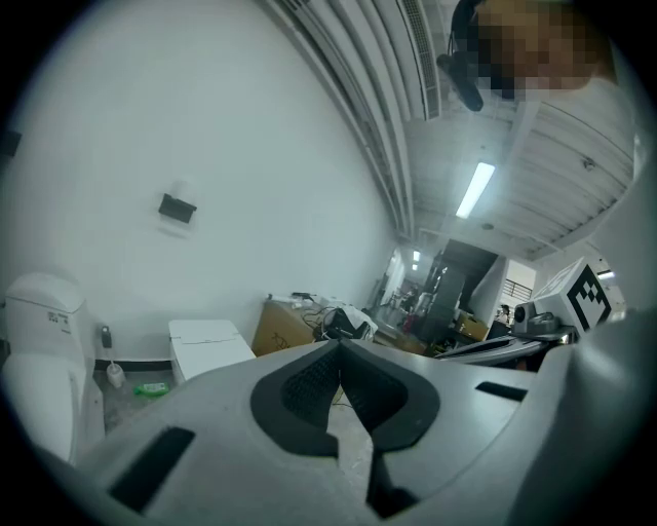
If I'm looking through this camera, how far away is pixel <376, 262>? about 330.0 centimeters
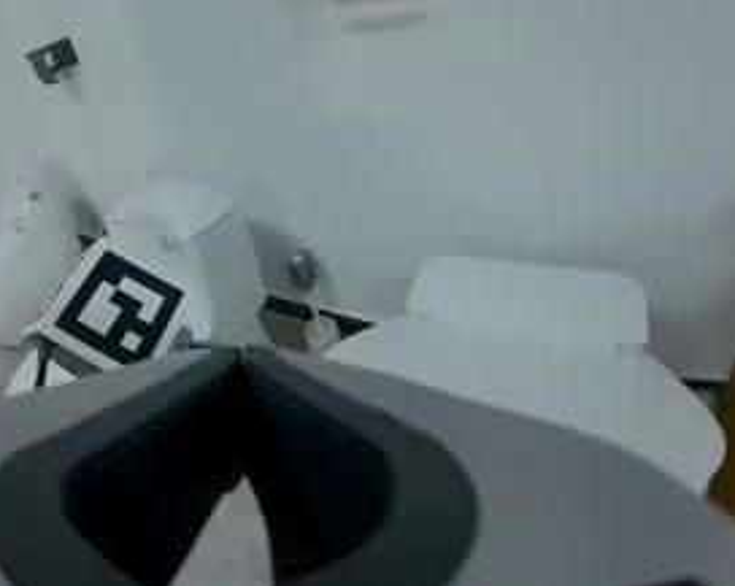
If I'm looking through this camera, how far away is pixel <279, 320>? about 148.2 centimeters
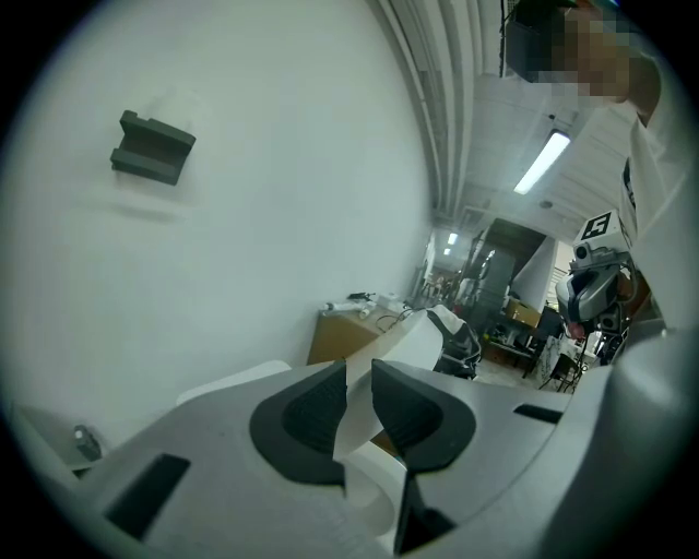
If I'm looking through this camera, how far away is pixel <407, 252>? about 231.1 centimeters
